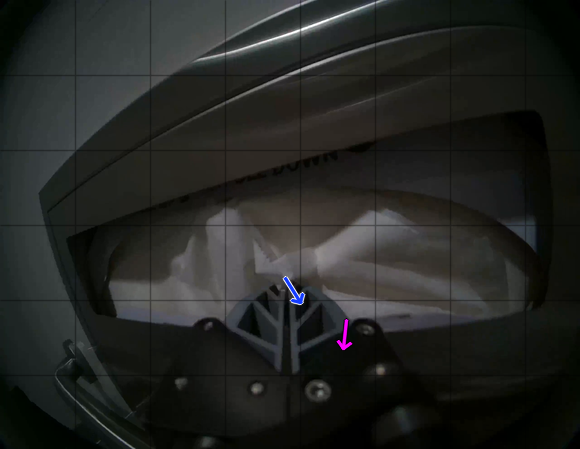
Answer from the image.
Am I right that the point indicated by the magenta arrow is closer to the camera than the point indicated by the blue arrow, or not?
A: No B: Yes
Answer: B
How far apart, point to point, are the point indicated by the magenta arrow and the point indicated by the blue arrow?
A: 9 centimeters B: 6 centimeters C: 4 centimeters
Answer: C
